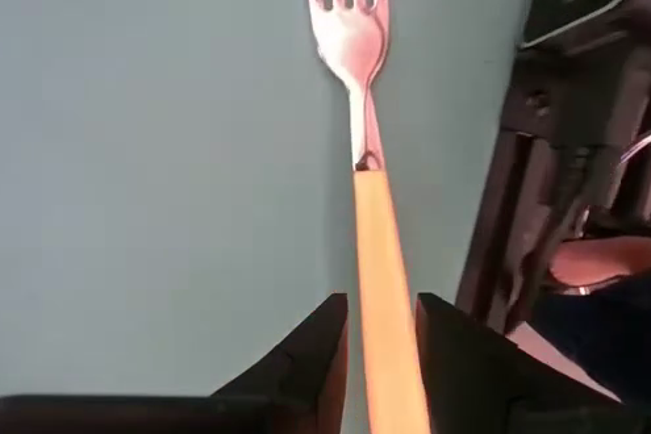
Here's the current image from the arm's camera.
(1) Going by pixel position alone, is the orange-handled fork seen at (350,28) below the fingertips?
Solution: No.
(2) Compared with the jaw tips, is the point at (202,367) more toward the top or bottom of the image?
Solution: The point at (202,367) is closer to the bottom edge than the jaw tips.
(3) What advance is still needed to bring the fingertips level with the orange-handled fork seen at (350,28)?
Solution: The orange-handled fork seen at (350,28): 47 millimetres.
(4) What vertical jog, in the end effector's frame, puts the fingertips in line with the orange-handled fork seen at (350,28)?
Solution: Shift 71 millimetres up.
